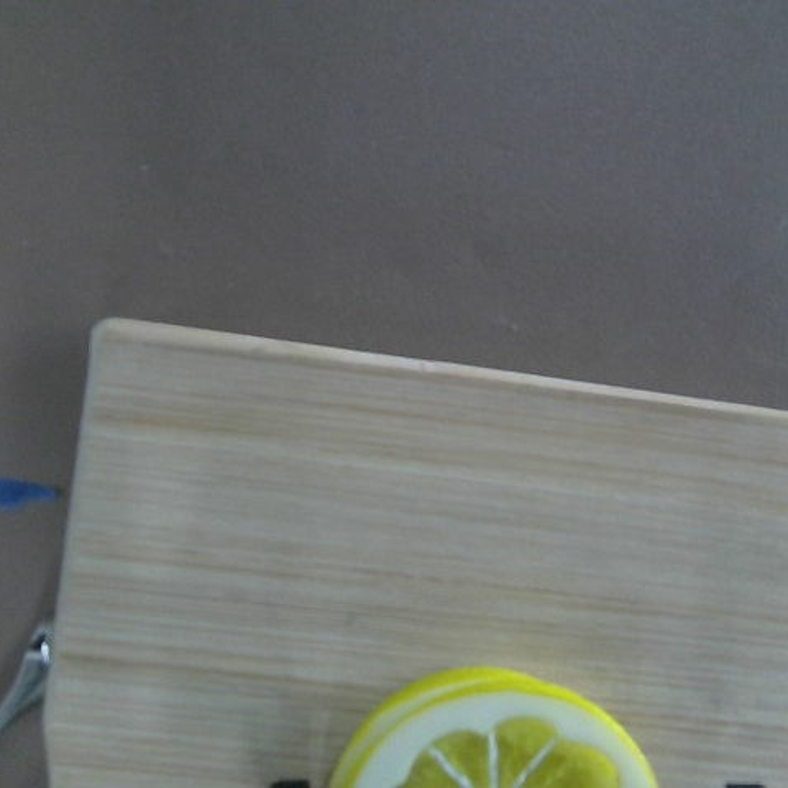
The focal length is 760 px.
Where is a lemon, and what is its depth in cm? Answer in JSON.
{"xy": [468, 726], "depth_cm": 13.9}
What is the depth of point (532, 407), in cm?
15.0
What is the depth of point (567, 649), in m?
0.152
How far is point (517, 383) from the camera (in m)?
0.150
